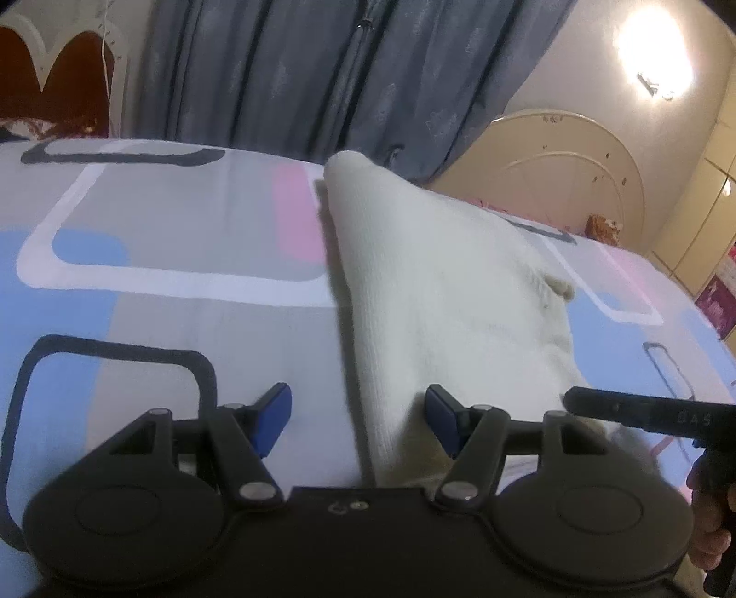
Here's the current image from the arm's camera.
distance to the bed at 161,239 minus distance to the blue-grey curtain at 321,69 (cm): -77.3
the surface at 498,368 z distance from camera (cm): 18.1
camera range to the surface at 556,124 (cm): 121.0
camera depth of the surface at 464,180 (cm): 134.9
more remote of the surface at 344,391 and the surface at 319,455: surface at 344,391
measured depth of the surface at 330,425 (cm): 13.5
